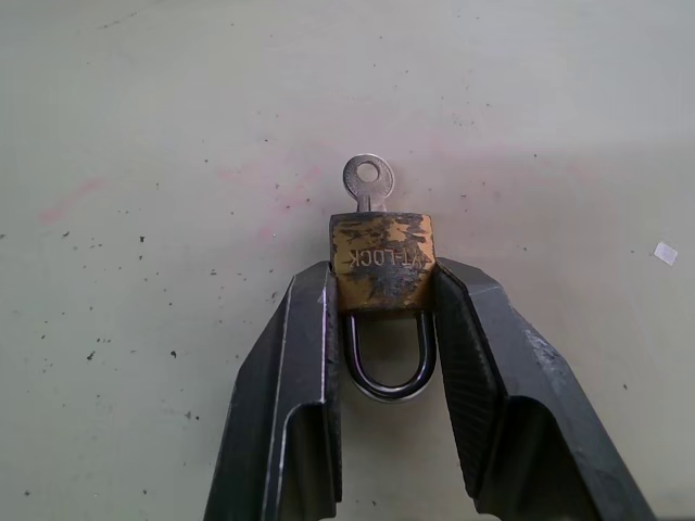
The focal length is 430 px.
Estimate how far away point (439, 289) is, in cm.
9.0
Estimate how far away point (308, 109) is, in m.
0.128
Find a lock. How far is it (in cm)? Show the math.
Pixel: (382, 250)
Endpoints: (336, 279), (432, 275)
Size in the image = sqrt((432 - 336)^2 + (279 - 275)^2) = 96 px
Physical size ≈ 2.1 cm
Distance = focal length * physical size / size in the image = 430 * 2.1 / 96 = 9.4 cm
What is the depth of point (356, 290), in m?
0.093
